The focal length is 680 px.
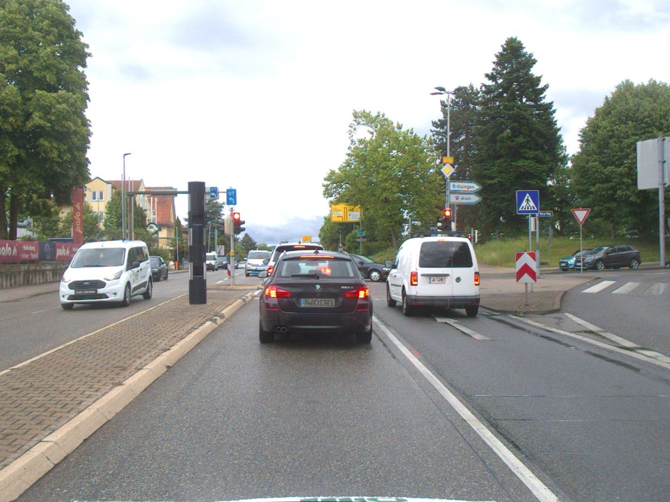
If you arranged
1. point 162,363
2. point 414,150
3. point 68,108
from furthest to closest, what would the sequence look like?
1. point 414,150
2. point 68,108
3. point 162,363

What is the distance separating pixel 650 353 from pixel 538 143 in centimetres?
5683

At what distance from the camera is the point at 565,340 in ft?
38.2

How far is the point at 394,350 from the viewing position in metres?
10.5

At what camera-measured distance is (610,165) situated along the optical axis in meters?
58.3

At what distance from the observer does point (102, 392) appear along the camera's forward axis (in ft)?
21.9

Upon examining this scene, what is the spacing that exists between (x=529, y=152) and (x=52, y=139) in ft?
137

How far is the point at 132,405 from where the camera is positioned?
6577mm

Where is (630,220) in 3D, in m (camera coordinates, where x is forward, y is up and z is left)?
(57.50, 2.44, -24.81)

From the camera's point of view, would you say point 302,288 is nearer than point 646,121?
Yes

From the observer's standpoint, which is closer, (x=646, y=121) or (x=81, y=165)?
(x=81, y=165)

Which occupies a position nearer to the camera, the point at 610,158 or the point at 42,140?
the point at 42,140

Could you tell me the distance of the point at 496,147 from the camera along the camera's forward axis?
216ft

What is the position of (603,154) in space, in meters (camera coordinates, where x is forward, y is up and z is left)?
(65.37, 8.81, -25.72)

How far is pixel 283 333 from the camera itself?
1025 cm

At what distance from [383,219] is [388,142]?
264 inches

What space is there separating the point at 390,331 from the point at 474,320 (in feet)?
9.94

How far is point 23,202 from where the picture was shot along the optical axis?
44194mm

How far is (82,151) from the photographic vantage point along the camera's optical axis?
42.6 m

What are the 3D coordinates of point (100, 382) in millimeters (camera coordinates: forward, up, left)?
(7150, -1336, 2497)

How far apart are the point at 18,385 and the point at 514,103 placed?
2500 inches

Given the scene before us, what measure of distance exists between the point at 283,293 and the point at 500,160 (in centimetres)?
5870

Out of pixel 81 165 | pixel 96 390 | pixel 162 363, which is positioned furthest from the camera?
pixel 81 165
